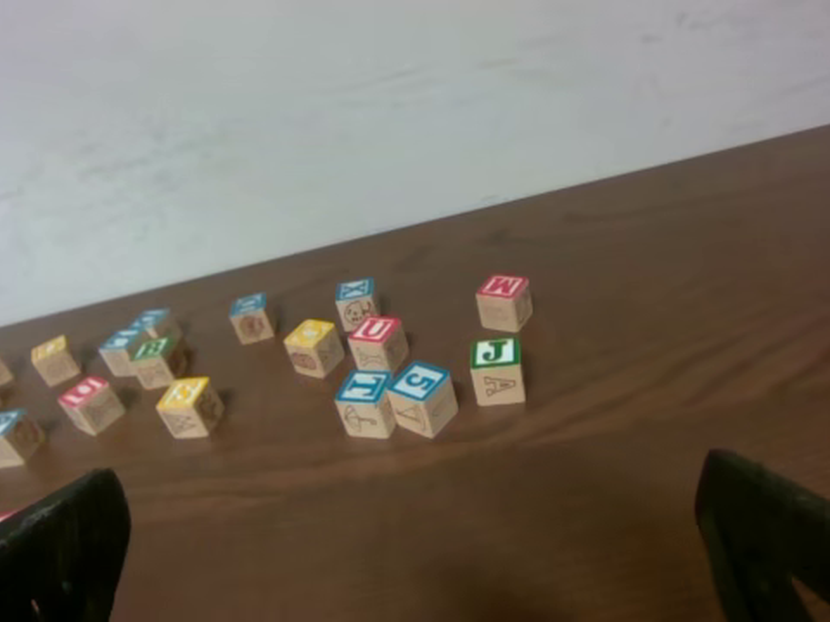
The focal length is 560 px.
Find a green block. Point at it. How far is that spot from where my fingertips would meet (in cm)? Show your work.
Where the fingertips would meet: at (398, 514), depth ≈ 9.5 cm
Green block: at (495, 353), depth ≈ 34.9 cm
Ahead = object depth - fingertip depth = 34.9 - 9.5 = 25.4 cm
Right of the fingertips ≈ 6.0 cm
Down from the fingertips ≈ -0.7 cm
Total distance = sqrt(ahead^2 + right^2 + down^2) = sqrt(25.4^2 + 6.0^2 + (-0.7)^2) = 26.1 cm
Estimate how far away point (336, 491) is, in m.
0.325
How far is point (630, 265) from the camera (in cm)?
45.2
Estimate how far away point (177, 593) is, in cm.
29.2
